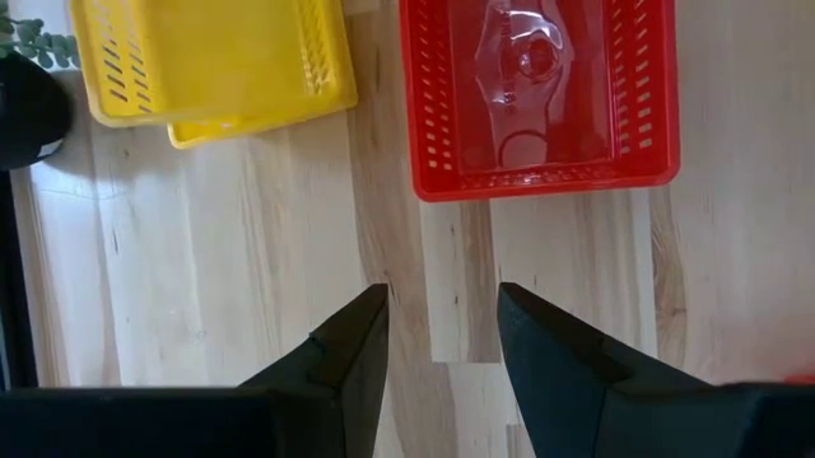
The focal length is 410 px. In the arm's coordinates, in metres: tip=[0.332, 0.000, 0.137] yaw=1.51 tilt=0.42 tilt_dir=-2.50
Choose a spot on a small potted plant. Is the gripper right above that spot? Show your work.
Small potted plant: at (35, 103)
Where the gripper would land: (496, 255)
Offset right in the image ≈ -0.331 m
Offset up in the image ≈ 0.110 m
Image right, in the arm's axes = (cos(yaw), sin(yaw)) = (cos(1.51), sin(1.51)) = (0.061, 0.998)
Image up, in the arm's axes = (-sin(yaw), cos(yaw)) = (-0.998, 0.061)
Move = offset right × image right + offset up × image up = -0.331 × (0.061, 0.998) + 0.110 × (-0.998, 0.061) = (-0.130, -0.324) m
New position = tip + move = (0.332, 0.000) + (-0.130, -0.324) = (0.202, -0.324) m
Distance to move = √((-0.130)² + (-0.324)²) = 0.349 m
Lined up (within 0.02 m)? 0.349 ≥ 0.02, so no
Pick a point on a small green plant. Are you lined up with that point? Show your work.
Small green plant: at (49, 48)
Where the gripper would land: (496, 255)
Offset right in the image ≈ -0.319 m
Offset up in the image ≈ 0.150 m
Image right, in the arm's axes = (cos(yaw), sin(yaw)) = (cos(1.51), sin(1.51)) = (0.061, 0.998)
Image up, in the arm's axes = (-sin(yaw), cos(yaw)) = (-0.998, 0.061)
Move = offset right × image right + offset up × image up = -0.319 × (0.061, 0.998) + 0.150 × (-0.998, 0.061) = (-0.169, -0.309) m
New position = tip + move = (0.332, 0.000) + (-0.169, -0.309) = (0.163, -0.309) m
Distance to move = √((-0.169)² + (-0.309)²) = 0.352 m
Lined up (within 0.02 m)? 0.352 ≥ 0.02, so no
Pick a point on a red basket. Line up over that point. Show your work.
Red basket: at (541, 75)
Where the gripper would land: (496, 255)
Offset right in the image ≈ 0.027 m
Offset up in the image ≈ 0.106 m
Image right, in the arm's axes = (cos(yaw), sin(yaw)) = (cos(1.51), sin(1.51)) = (0.061, 0.998)
Image up, in the arm's axes = (-sin(yaw), cos(yaw)) = (-0.998, 0.061)
Move = offset right × image right + offset up × image up = 0.027 × (0.061, 0.998) + 0.106 × (-0.998, 0.061) = (-0.104, 0.033) m
New position = tip + move = (0.332, 0.000) + (-0.104, 0.033) = (0.228, 0.033) m
Distance to move = √((-0.104)² + 0.033²) = 0.109 m
Lined up to begin with (within 0.02 m)? 0.109 ≥ 0.02, so no
